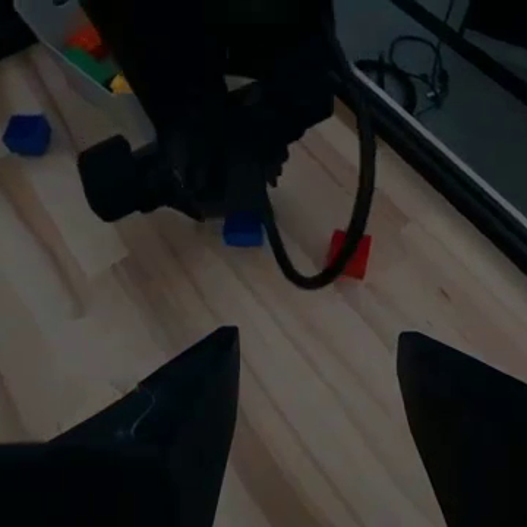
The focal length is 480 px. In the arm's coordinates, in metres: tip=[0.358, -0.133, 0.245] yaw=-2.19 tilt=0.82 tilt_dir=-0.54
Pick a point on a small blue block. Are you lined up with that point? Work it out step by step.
Small blue block: pixel (27, 138)
Spot straight below the gripper: (324, 452)
Gap right in the image: about -0.271 m
Gap up in the image: about 0.276 m
Image right, in the arm's axes = (cos(yaw), sin(yaw)) = (cos(-2.19), sin(-2.19)) = (-0.580, -0.814)
Image up, in the arm's axes = (-sin(yaw), cos(yaw)) = (0.814, -0.580)
Move = gap right * image right + gap up * image up = -0.271 * (-0.580, -0.814) + 0.276 * (0.814, -0.580) = (0.382, 0.061) m
Goal = tip + move = (0.358, -0.133) + (0.382, 0.061) = (0.740, -0.072) m
Length of the move = sqrt(0.382^2 + 0.061^2) = 0.387 m
Lined up (within 0.02 m)? 0.387 >= 0.02, so no
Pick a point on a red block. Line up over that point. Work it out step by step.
Red block: pixel (354, 271)
Spot straight below the gripper: (324, 452)
Gap right in the image: about 0.029 m
Gap up in the image: about 0.136 m
Image right, in the arm's axes = (cos(yaw), sin(yaw)) = (cos(-2.19), sin(-2.19)) = (-0.580, -0.814)
Image up, in the arm's axes = (-sin(yaw), cos(yaw)) = (0.814, -0.580)
Move = gap right * image right + gap up * image up = 0.029 * (-0.580, -0.814) + 0.136 * (0.814, -0.580) = (0.094, -0.102) m
Goal = tip + move = (0.358, -0.133) + (0.094, -0.102) = (0.452, -0.235) m
Length of the move = sqrt(0.094^2 + (-0.102)^2) = 0.139 m
Lined up before moving (within 0.02 m)? 0.139 >= 0.02, so no
